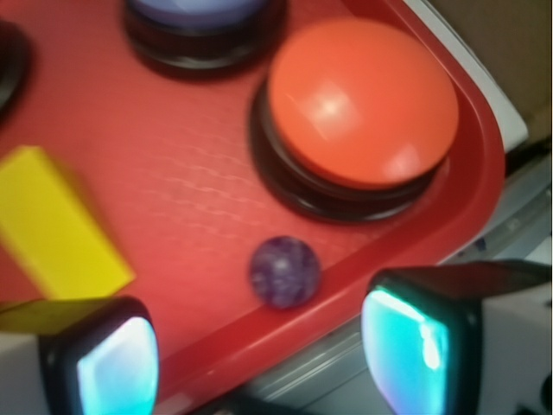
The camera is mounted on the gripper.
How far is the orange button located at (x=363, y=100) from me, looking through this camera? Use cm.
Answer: 10.0
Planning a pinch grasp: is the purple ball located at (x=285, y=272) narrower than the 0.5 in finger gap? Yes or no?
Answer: no
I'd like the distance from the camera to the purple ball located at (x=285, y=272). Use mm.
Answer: 97
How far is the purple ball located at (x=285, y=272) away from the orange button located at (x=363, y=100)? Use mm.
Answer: 66
